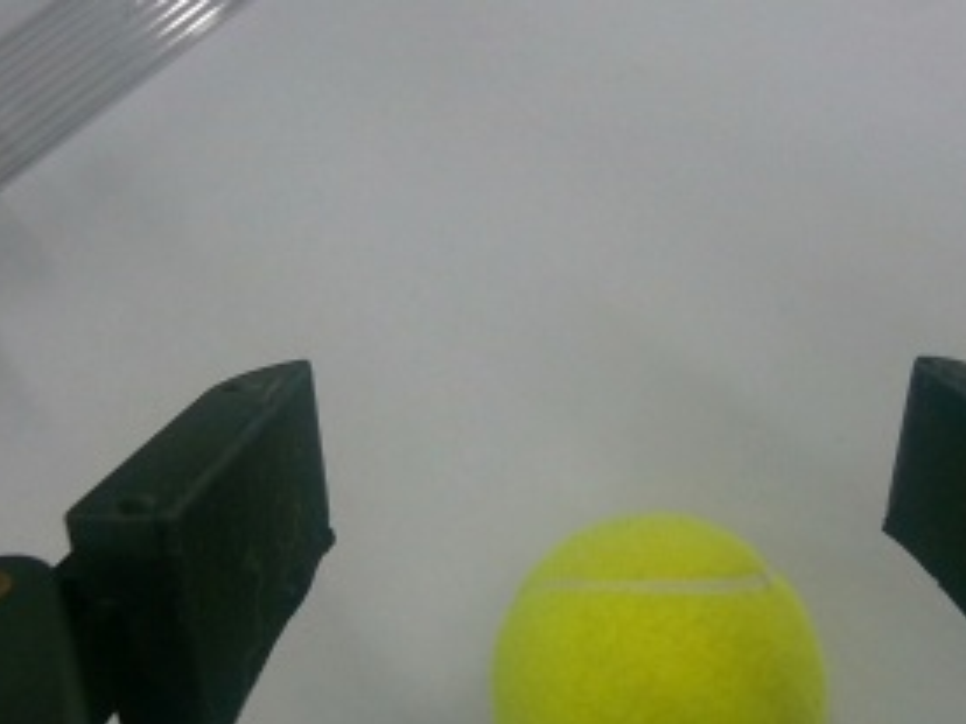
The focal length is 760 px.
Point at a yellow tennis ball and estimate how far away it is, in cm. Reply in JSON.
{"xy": [659, 673], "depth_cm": 12.8}
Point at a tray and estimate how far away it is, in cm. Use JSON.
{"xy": [26, 96], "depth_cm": 34.4}
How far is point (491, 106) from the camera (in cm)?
28.5
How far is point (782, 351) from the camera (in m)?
0.219
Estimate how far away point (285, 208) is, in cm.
28.2
